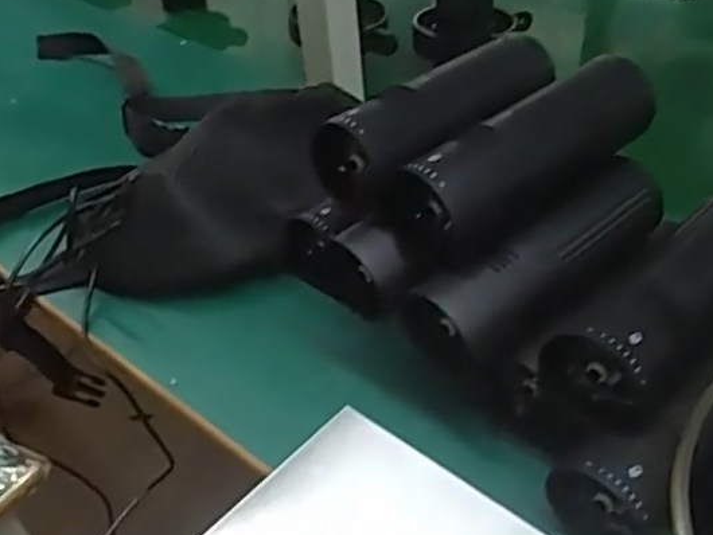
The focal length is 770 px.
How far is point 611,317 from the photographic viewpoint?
361 millimetres

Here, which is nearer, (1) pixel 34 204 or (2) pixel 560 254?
(2) pixel 560 254

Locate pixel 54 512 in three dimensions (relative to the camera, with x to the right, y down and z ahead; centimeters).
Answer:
(-23.4, 19.0, 59.8)

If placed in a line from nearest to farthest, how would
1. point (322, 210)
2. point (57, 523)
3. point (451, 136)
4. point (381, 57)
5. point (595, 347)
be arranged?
point (595, 347)
point (451, 136)
point (322, 210)
point (57, 523)
point (381, 57)

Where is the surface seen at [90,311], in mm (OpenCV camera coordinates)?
(-188, 31, 552)

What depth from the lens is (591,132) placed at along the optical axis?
43.7 centimetres

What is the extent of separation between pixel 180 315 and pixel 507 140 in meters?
0.27

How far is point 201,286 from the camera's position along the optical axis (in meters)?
0.56

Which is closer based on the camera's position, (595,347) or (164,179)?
(595,347)

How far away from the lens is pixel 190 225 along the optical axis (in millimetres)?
566

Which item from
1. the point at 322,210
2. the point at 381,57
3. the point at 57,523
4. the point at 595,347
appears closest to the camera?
the point at 595,347

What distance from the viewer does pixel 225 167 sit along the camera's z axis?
560 mm

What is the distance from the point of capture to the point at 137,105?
720 millimetres

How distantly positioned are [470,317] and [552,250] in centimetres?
6.1

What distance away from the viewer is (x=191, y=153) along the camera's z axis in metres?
0.56

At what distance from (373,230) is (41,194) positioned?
12.68 inches

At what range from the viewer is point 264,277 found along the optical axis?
553mm

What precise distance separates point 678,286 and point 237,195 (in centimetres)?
30.9

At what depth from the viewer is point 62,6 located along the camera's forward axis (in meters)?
1.04

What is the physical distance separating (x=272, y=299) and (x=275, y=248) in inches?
1.71

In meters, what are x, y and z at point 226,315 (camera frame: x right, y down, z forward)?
(-0.091, 0.034, 0.546)

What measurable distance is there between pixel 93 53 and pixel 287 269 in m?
0.44

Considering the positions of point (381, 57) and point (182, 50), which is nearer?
point (381, 57)
